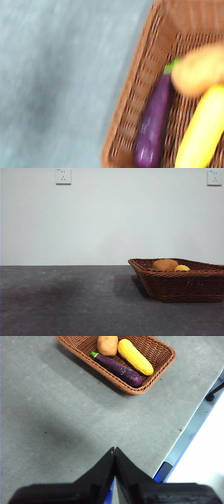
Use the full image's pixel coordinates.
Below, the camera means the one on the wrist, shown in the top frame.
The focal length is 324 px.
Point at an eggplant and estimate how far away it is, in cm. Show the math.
Location: (152, 124)
Edges: (143, 111), (168, 116)
Size in the image = sqrt((168 - 143)^2 + (116 - 111)^2) = 25 px
Actual size ≈ 3.5 cm
Depth = focal length * actual size / size in the image = 324 * 3.5 / 25 = 45.4 cm
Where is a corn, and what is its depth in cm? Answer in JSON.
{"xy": [204, 133], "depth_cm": 40.4}
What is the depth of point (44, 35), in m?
0.603
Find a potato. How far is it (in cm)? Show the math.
Location: (206, 68)
Edges: (197, 48), (213, 85)
Size in the image = sqrt((213 - 197)^2 + (85 - 48)^2) = 40 px
Actual size ≈ 5.6 cm
Depth = focal length * actual size / size in the image = 324 * 5.6 / 40 = 45.4 cm
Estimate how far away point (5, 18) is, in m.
0.647
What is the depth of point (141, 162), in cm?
41.7
